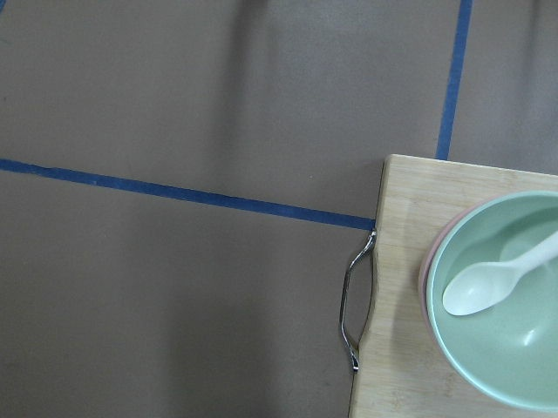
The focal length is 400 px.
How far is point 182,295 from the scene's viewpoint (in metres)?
0.344

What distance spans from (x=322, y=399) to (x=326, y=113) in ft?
0.791

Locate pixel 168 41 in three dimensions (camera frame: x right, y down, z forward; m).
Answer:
(-0.096, -0.144, 0.349)

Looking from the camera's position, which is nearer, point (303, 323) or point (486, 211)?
point (486, 211)

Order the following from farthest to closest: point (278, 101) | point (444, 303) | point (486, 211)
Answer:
point (278, 101) → point (444, 303) → point (486, 211)

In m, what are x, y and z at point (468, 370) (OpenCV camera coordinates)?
(0.122, 0.105, 0.260)

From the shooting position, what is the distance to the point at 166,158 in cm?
34.7

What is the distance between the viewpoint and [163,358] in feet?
1.126

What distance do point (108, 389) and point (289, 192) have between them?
0.752ft

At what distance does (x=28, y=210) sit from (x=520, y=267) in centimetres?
39.0

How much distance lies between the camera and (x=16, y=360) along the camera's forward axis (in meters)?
0.348

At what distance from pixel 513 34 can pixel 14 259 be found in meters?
0.469

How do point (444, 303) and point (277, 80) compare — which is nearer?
point (444, 303)

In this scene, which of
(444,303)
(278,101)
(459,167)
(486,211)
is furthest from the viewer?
(278,101)

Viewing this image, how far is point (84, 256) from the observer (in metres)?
0.347

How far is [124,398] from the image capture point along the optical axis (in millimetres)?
344

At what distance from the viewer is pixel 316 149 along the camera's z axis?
343 millimetres

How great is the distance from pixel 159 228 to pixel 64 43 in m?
0.184

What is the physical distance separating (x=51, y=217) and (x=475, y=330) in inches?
13.99

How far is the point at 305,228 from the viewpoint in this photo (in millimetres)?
341

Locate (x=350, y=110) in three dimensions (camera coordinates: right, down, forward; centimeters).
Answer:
(6.0, -8.3, 34.2)

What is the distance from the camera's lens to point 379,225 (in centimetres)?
32.7
